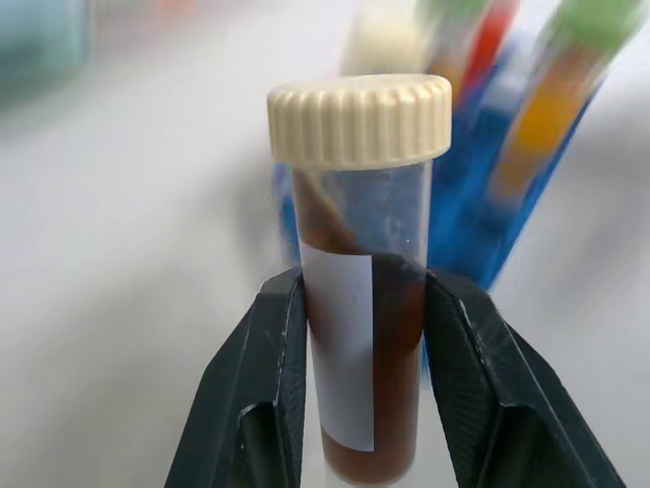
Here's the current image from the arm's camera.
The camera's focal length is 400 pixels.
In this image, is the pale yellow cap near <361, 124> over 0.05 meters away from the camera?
yes
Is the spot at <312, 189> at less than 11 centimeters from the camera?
yes
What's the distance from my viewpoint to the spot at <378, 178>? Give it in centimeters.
roughly 7.1 centimeters
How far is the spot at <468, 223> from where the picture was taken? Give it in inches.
roughly 8.0 inches
